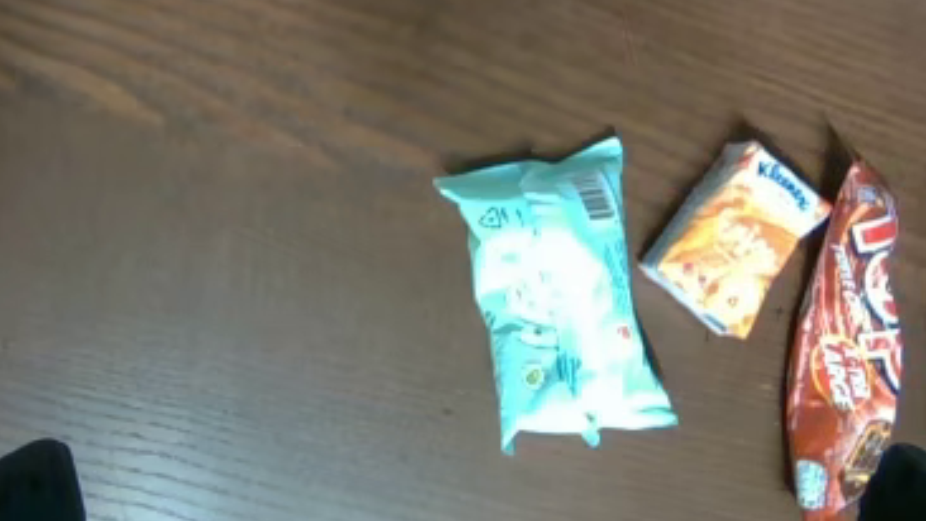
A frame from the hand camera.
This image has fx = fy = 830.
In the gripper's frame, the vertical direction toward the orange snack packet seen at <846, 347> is down.
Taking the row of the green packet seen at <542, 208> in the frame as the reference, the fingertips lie below it.
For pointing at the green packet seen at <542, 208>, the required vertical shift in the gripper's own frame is down.
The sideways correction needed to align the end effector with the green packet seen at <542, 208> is 31 millimetres to the right.
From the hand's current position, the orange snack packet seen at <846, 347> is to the right.
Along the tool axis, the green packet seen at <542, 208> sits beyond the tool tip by 233 millimetres.
